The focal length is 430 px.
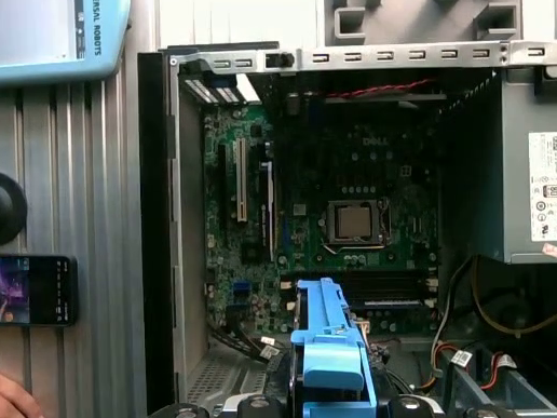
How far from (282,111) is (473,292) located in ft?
0.86

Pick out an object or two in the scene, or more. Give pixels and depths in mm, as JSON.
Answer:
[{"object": "phone", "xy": [14, 290], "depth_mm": 483}]

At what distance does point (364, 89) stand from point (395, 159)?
5.86 inches

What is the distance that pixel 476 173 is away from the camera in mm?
349

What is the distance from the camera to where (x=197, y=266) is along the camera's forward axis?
0.43m

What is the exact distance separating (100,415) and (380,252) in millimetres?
362

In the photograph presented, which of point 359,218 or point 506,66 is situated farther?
point 359,218

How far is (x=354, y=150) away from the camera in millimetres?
441

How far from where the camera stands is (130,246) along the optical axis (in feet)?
1.58

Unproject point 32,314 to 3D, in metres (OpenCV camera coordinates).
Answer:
(-0.270, 0.116, 0.481)

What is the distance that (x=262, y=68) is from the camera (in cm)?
29.4

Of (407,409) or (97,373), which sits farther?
(97,373)

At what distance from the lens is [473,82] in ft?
1.06

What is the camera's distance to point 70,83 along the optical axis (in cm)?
48.5

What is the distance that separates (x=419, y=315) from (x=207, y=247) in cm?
23.3

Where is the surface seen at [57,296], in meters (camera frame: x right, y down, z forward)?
(-0.241, 0.095, 0.477)

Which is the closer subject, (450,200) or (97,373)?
(450,200)

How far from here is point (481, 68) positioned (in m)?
0.29
